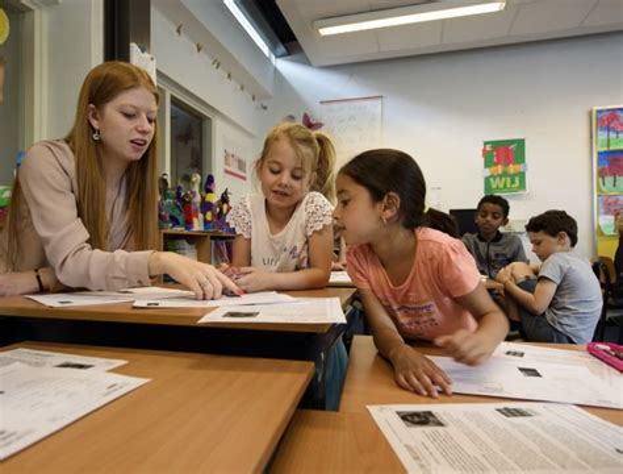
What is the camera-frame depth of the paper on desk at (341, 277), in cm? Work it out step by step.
Edges: (329, 280), (351, 280)
Actual span parallel to the image plane ≈ 9.1 cm
Span in the image = 351 - 329 = 22 px
Focal length ≈ 400 px
Depth = focal length · actual span / span in the image = 400 · 9.1 / 22 = 165.5 cm
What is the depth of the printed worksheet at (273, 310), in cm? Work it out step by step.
Edges: (204, 315), (345, 315)
Actual span parallel to the image plane ≈ 23.6 cm
Span in the image = 345 - 204 = 141 px
Depth = focal length · actual span / span in the image = 400 · 23.6 / 141 = 67.0 cm
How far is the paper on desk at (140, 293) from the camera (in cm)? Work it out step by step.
Edges: (87, 294), (192, 291)
Actual span parallel to the image plane ≈ 25.3 cm
Span in the image = √((192 - 87)² + (294 - 291)²) = 105 px
Depth = focal length · actual span / span in the image = 400 · 25.3 / 105 = 96.4 cm
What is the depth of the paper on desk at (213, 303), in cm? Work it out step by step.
Edges: (132, 305), (291, 296)
Actual span parallel to the image plane ≈ 32.0 cm
Span in the image = √((291 - 132)² + (305 - 296)²) = 159 px
Depth = focal length · actual span / span in the image = 400 · 32.0 / 159 = 80.5 cm
